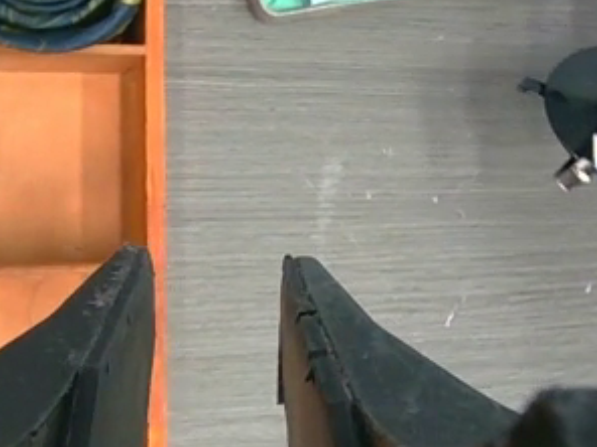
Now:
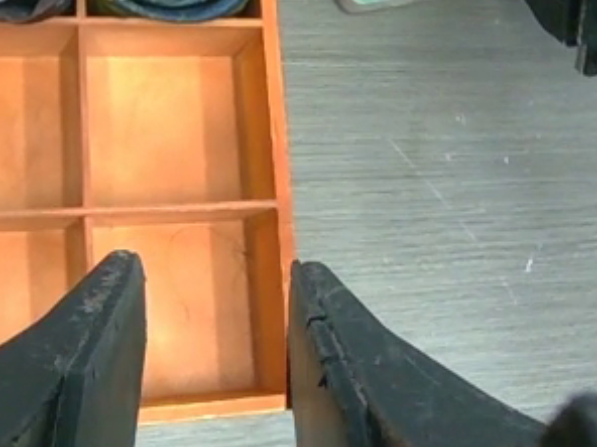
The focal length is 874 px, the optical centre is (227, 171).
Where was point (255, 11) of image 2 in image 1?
[137, 35]
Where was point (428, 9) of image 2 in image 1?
[359, 20]
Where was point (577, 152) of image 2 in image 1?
[518, 191]
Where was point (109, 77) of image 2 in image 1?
out of view
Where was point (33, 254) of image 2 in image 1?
out of view
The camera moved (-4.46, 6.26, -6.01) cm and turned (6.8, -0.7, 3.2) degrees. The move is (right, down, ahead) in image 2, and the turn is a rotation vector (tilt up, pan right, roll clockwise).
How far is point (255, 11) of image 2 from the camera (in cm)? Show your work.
In image 1: (137, 35)
Lens distortion: small
Without the rotation = (137, 35) rotated by (-6.8, 0.7, -3.2) degrees = (144, 145)
Disparity in y = 145 - 11 = 134 px
Pixels from centre = 145 - 171 = -26 px
Depth = (focal length * move down - pixels from centre * move ahead) / disparity = (874 * 6.26 - (-26) * (-6.01)) / 134 = (5471.24 - 156.26) / 134 = 5314.98 / 134 = 39.7 cm
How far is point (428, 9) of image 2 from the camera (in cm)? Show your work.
In image 1: (359, 20)
Lens distortion: small
Without the rotation = (359, 20) rotated by (-6.8, 0.7, -3.2) degrees = (362, 118)
Disparity in y = 118 - 9 = 109 px
Pixels from centre = 118 - 171 = -53 px
Depth = (focal length * move down - pixels from centre * move ahead) / disparity = (874 * 6.26 - (-53) * (-6.01)) / 109 = (5471.24 - 318.53) / 109 = 5152.71 / 109 = 47.3 cm
